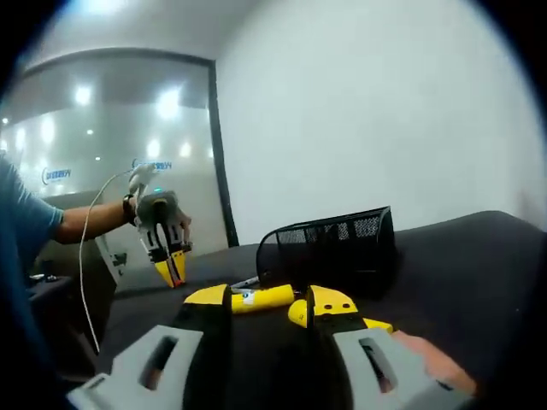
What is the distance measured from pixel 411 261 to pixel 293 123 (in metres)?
0.655

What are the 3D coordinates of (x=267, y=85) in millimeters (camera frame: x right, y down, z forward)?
(-19, -592, 771)

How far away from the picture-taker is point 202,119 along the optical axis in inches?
42.30

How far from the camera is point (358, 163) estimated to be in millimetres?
533

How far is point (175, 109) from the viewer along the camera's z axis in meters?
0.950

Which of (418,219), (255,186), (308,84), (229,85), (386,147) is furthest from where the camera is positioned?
(229,85)

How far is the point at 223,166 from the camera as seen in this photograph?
3.579ft

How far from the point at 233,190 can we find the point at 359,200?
719 mm

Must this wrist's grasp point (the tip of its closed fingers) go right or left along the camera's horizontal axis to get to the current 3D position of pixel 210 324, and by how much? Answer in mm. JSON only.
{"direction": "left", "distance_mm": 37}

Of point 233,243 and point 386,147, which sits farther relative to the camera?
point 233,243

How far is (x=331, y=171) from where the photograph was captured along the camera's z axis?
0.608m

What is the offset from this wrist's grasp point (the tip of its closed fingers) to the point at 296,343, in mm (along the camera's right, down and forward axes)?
(12, 79, 6)

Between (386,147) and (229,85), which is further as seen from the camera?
(229,85)

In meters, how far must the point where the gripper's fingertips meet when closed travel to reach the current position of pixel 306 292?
0.150

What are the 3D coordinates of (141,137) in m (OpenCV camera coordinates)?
(-0.749, -0.378, 0.792)

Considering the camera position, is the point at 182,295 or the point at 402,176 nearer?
the point at 182,295

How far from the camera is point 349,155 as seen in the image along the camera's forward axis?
1.805 feet

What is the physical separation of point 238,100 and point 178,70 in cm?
66.1

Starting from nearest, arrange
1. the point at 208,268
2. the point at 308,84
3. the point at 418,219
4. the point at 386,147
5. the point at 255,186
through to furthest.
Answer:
1. the point at 418,219
2. the point at 386,147
3. the point at 208,268
4. the point at 308,84
5. the point at 255,186

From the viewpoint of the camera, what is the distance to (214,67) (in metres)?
1.152

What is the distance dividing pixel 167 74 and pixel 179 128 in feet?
1.693

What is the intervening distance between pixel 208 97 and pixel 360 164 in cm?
116.9

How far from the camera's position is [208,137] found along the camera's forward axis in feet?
3.569

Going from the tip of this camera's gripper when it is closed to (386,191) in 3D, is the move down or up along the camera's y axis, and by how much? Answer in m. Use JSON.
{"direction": "up", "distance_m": 0.092}

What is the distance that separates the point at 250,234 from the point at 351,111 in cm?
76.5

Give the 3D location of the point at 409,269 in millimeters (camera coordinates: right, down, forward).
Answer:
(211, 101, 203)

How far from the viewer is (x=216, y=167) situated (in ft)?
3.571
